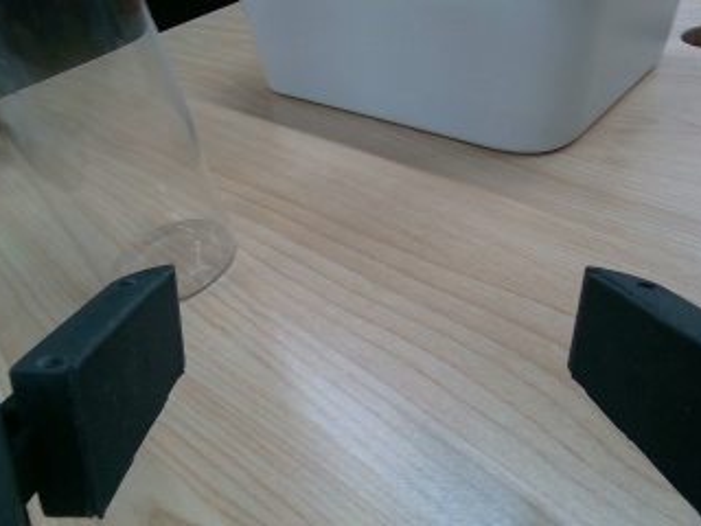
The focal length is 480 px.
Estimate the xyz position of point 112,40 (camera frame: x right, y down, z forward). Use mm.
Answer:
(-74, -70, 145)

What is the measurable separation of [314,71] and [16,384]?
0.959 ft

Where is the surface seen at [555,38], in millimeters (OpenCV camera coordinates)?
(87, -95, 203)

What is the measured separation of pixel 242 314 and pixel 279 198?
0.276ft

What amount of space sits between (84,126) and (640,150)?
9.62 inches

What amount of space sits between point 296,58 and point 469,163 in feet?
0.482

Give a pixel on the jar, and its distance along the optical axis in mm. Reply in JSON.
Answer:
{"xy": [90, 132], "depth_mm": 152}

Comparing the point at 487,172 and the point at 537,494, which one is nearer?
the point at 537,494

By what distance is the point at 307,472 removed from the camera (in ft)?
0.453

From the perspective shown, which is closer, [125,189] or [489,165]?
[125,189]

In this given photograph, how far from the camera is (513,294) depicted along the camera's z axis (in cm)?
17.8

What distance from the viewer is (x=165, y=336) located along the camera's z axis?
0.291ft

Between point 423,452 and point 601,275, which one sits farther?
point 423,452

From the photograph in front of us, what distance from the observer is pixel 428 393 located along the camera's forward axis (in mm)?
152

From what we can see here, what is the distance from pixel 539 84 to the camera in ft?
0.717

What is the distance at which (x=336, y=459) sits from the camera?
140 millimetres

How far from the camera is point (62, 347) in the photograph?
2.55 inches

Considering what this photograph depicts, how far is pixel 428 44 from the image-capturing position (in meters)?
0.238
